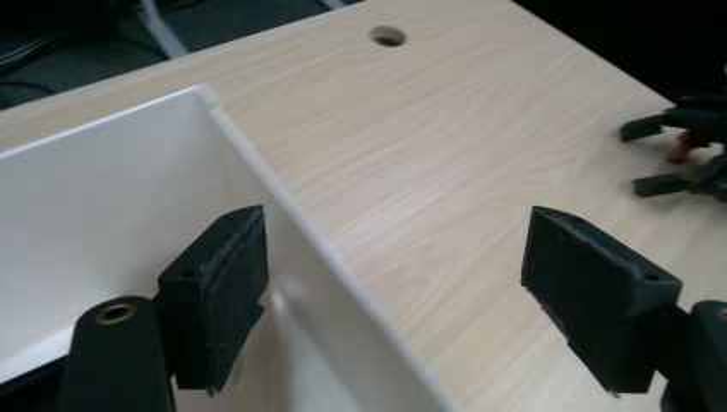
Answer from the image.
Depth of the bin @ x=84, y=198 from the viewer? Tell me briefly.
Answer: Roughly 20.0 centimetres from the viewpoint.
Can you tell how far pixel x=403, y=251 is from the camera? Tell me briefly.
Answer: Maybe 32.1 centimetres.
What distance is pixel x=292, y=136 from the camera at? Tell me briefly.
Answer: About 37.4 centimetres from the camera.
How far are pixel x=292, y=136 and the bin @ x=84, y=198 from each other? Tell me briefly.
Answer: roughly 20.2 centimetres
distance camera pixel x=323, y=347
Answer in a sentence.
Answer: I'd estimate 25.7 centimetres.
Guess how far pixel x=681, y=270 is from the lens. Tell me briefly.
Answer: Somewhere near 34.8 centimetres.
Length of the straight line joining pixel x=175, y=121 and pixel x=438, y=376? Tell me briefly.
Answer: Roughly 24.2 centimetres in a straight line.
distance from camera to pixel x=438, y=376? Answer in a sentence.
Answer: I'd say 27.1 centimetres.
